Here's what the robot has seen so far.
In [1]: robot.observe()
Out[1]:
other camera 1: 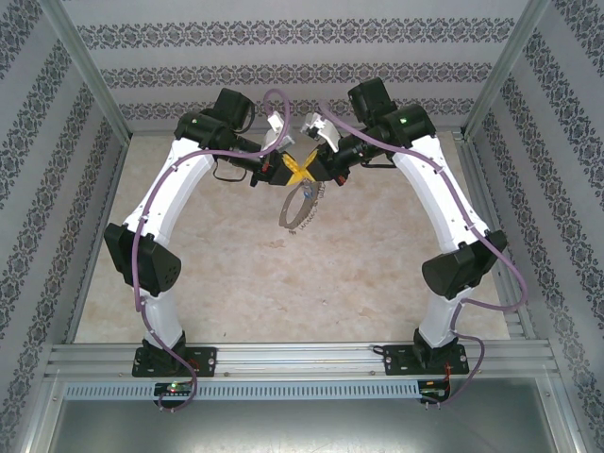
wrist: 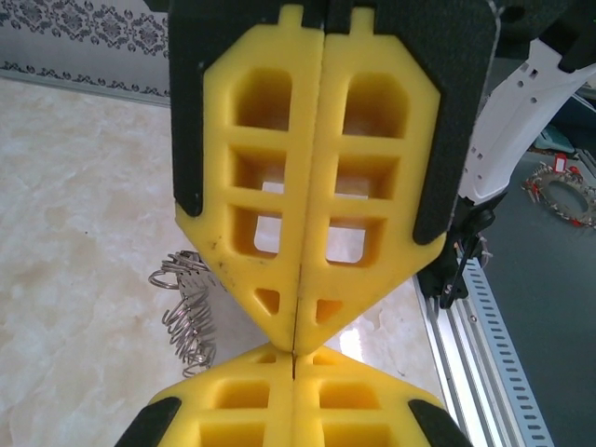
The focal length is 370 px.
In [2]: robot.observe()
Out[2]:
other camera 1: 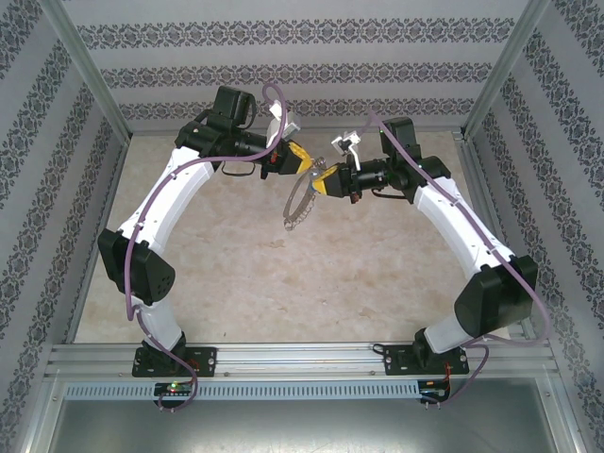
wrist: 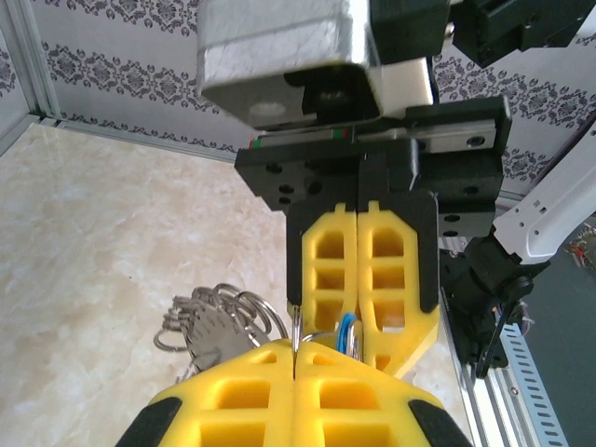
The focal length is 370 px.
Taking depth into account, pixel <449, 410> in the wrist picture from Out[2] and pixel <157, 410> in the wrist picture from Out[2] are 48.3 centimetres apart.
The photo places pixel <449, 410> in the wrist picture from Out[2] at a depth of 44.7 centimetres.
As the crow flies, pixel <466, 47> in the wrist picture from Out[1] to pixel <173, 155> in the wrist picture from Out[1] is 5.2 centimetres.
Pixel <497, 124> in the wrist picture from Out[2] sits 12.7 centimetres from the camera.
